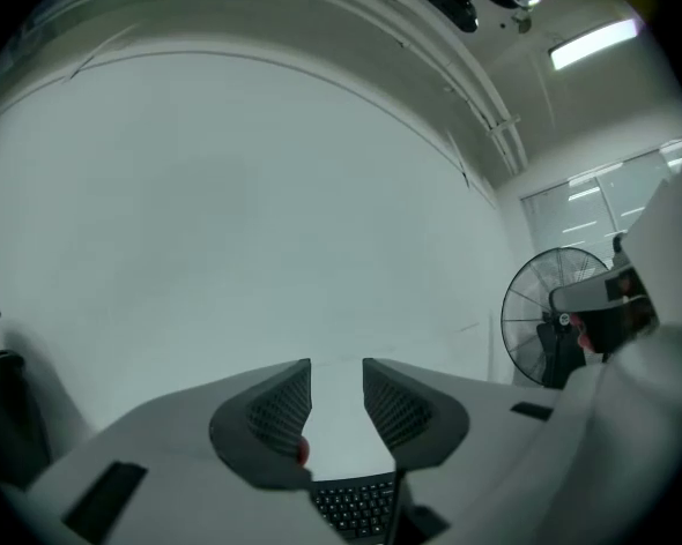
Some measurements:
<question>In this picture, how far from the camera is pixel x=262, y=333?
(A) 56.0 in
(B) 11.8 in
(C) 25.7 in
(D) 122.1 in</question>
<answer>B</answer>
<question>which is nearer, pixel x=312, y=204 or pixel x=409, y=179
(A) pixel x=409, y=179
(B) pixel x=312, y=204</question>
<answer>B</answer>
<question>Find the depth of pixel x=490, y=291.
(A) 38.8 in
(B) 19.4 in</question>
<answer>A</answer>
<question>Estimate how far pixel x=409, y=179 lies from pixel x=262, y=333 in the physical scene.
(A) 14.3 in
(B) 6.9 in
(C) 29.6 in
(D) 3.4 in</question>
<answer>C</answer>
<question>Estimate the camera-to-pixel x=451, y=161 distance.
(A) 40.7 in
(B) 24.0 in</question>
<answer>A</answer>
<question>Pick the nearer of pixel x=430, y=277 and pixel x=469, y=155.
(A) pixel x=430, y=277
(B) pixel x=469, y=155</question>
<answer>A</answer>
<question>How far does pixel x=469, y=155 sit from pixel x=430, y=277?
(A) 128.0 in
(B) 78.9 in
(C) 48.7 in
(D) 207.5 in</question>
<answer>B</answer>
